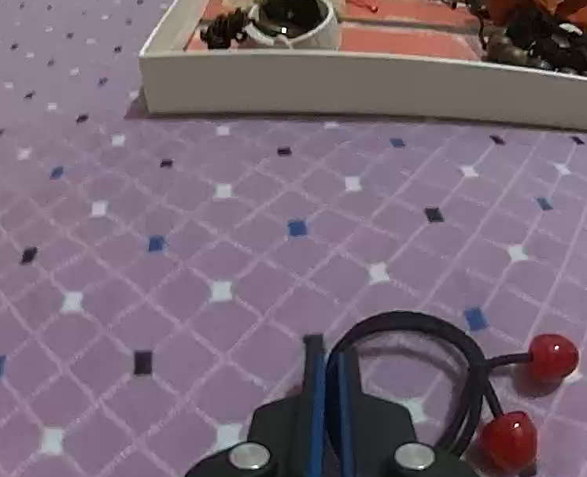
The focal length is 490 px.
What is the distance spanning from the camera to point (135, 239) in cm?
17.7

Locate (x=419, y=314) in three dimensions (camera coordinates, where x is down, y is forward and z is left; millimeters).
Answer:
(24, 145, -39)

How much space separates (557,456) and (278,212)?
130 millimetres

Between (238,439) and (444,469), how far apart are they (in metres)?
0.068

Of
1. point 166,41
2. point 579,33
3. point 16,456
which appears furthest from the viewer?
point 579,33

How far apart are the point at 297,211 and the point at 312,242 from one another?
18 millimetres

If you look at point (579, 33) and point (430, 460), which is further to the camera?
point (579, 33)

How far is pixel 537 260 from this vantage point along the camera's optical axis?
6.47 inches

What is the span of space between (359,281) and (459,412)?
0.056 meters

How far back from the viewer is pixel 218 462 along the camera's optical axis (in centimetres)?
7.5

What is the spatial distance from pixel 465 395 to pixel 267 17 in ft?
0.850

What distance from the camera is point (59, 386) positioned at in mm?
132

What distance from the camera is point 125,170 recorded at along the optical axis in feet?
0.681

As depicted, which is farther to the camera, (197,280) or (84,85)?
(84,85)

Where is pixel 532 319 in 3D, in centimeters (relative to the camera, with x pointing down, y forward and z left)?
(2.7, 14.6, -7.9)

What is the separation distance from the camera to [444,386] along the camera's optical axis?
0.434 feet

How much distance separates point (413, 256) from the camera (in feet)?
0.552

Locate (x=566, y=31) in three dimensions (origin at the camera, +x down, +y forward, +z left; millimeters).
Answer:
(-151, 288, -195)

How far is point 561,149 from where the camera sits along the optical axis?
219mm

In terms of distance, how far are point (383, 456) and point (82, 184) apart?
0.176 m

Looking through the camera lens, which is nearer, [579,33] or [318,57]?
[318,57]

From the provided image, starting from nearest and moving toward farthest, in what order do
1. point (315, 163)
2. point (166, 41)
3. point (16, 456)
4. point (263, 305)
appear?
1. point (16, 456)
2. point (263, 305)
3. point (315, 163)
4. point (166, 41)

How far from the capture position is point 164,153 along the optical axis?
21.6cm
